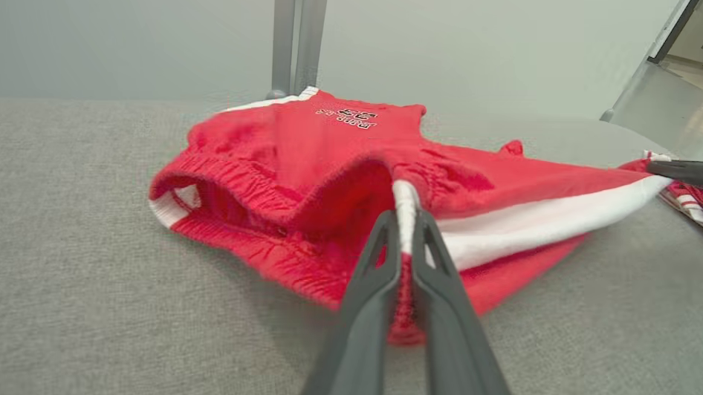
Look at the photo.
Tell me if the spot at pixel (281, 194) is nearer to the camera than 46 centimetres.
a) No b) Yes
b
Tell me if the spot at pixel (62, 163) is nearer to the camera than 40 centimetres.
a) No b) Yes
b
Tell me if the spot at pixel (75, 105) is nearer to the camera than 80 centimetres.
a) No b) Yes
b
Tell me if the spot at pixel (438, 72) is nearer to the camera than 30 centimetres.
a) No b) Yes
a
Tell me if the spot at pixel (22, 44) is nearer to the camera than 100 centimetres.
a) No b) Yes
b
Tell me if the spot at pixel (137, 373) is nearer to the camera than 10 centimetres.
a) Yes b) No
b
